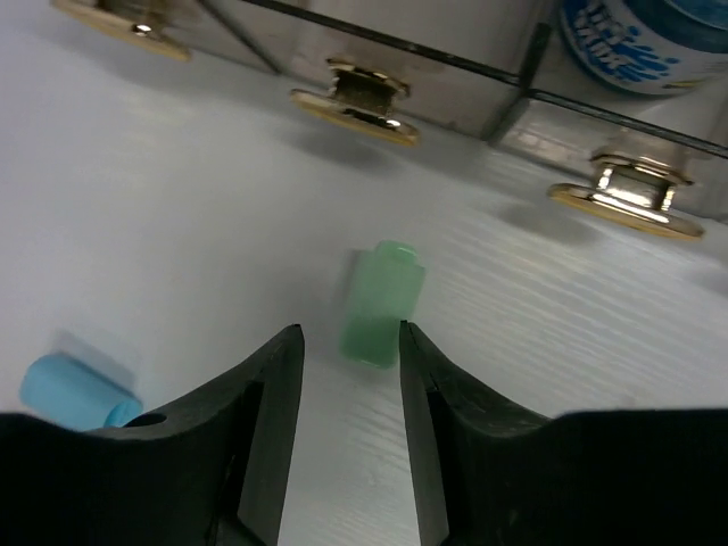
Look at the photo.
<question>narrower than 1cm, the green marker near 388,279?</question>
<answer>no</answer>
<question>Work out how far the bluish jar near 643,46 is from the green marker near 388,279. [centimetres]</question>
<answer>approximately 9.6cm</answer>
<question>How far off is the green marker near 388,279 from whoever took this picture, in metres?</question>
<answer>approximately 0.154m</answer>
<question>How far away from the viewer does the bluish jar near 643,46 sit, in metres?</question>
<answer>approximately 0.114m</answer>
